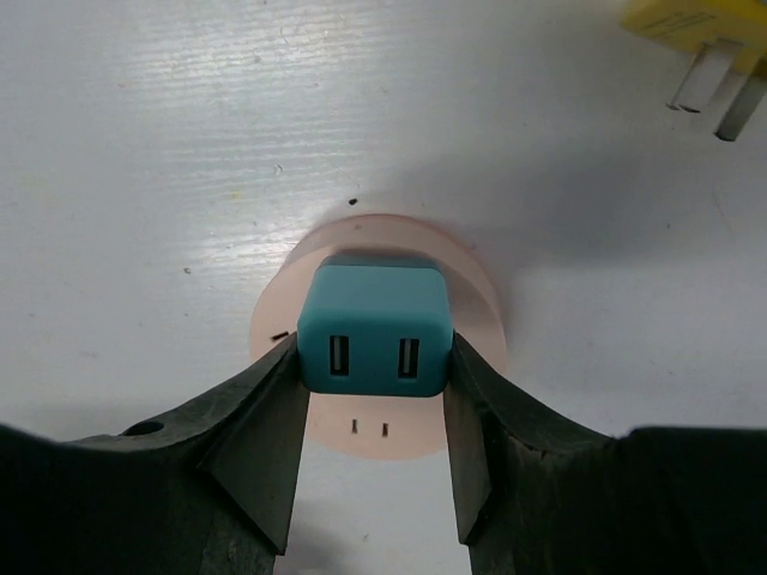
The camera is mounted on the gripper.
If the picture loses rows of pixels from its bottom, does the teal USB charger plug outlast the round pink socket? Yes.
In pixel coordinates with the origin at the top-left and y increasing downward, which has the larger y value: the teal USB charger plug or the round pink socket? The round pink socket.
